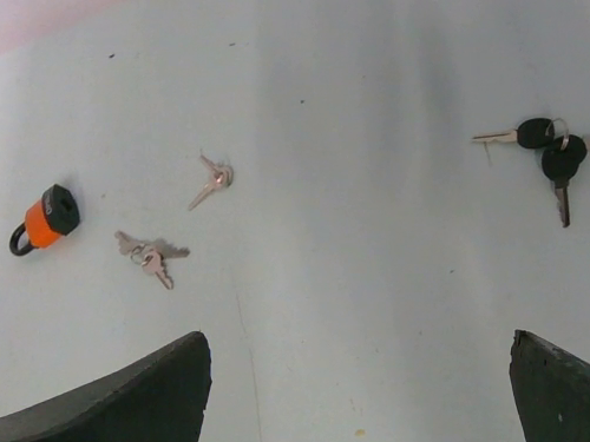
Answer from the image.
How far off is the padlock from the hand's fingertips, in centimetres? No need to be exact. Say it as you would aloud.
Forty centimetres.
